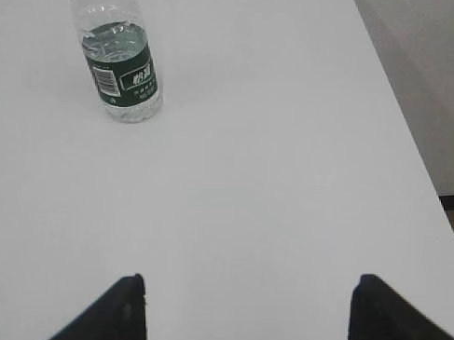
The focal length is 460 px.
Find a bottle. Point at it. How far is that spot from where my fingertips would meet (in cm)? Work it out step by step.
Where the fingertips would meet: at (245, 291), depth ≈ 12.1 cm
Bottle: at (118, 62), depth ≈ 38.5 cm
Forward = object depth − fingertip depth = 38.5 − 12.1 = 26.4 cm
Right of the fingertips ≈ -10.8 cm
Down from the fingertips ≈ -13.6 cm
Straight-line distance = √(forward² + right² + down²) = √(26.4² + (-10.8)² + (-13.6)²) = 31.6 cm
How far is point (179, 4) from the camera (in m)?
0.576
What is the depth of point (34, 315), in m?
0.325
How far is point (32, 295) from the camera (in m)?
0.335
